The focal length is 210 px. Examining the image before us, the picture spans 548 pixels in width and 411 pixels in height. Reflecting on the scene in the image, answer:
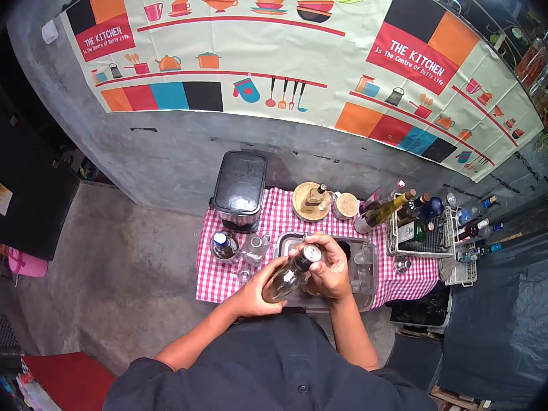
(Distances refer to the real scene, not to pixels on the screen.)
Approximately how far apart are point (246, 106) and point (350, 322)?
0.553 meters

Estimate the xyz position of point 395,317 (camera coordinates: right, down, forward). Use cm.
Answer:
(92.1, 84.2, 123.4)

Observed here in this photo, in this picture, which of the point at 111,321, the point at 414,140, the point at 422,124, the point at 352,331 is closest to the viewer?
the point at 352,331

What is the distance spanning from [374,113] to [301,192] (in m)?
0.432

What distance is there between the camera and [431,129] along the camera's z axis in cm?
45.3

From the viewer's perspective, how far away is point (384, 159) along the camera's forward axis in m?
0.624

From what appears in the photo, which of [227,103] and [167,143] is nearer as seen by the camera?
[227,103]

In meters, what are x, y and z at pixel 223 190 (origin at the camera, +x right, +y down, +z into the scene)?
(-0.141, -0.042, 0.575)

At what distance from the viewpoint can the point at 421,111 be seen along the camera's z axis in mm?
408

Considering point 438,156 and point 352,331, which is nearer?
point 352,331

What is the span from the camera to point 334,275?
12.48 inches

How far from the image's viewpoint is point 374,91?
0.402 meters

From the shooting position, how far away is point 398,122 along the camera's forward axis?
476 millimetres

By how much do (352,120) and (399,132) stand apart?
0.493ft

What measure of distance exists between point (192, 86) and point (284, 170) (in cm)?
45.1

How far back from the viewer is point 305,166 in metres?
0.758

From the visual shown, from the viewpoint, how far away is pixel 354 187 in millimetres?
843

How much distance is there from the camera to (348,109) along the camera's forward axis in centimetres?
47.5

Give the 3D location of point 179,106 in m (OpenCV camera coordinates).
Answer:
(-0.273, -0.286, 0.516)

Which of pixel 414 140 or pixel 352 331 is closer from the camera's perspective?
pixel 352 331

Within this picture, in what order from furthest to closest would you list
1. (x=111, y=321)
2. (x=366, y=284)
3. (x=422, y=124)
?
(x=111, y=321) → (x=366, y=284) → (x=422, y=124)

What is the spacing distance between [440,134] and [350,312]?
1.812 feet

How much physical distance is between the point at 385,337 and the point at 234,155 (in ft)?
5.580
